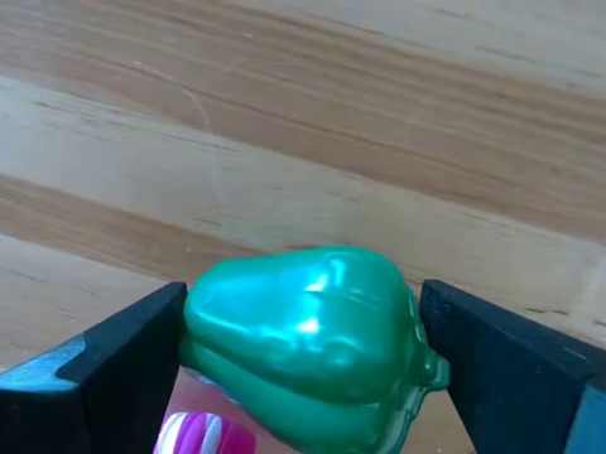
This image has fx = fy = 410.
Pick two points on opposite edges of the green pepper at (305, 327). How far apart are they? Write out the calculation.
Real size ≈ 5.4 cm
Edges: (221, 262), (417, 414)
Size in pixels = √((417 - 221)² + (414 - 262)²) = 248 px
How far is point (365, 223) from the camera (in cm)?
11.0
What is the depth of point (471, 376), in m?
0.084
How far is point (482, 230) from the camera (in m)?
0.110
